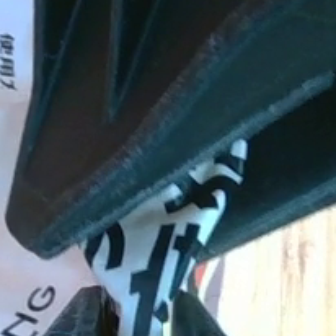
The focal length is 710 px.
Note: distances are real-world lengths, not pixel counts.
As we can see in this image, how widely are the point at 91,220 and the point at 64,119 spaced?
0.019 metres

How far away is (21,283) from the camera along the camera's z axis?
169mm

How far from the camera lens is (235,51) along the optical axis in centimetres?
8.4

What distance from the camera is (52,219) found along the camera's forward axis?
0.119m

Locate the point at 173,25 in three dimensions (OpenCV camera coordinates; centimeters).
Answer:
(0.1, -2.0, 10.4)

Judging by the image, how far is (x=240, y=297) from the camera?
30.7cm

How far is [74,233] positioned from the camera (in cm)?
12.0

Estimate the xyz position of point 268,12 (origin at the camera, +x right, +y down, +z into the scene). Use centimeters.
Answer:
(1.1, -1.6, 7.7)

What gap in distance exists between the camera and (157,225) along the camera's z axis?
0.410ft

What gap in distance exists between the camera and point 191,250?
0.122 m

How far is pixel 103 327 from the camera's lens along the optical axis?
0.128 meters

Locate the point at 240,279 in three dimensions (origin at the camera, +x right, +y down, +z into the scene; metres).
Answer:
(0.032, 0.050, 0.309)

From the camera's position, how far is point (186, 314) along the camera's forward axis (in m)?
0.128
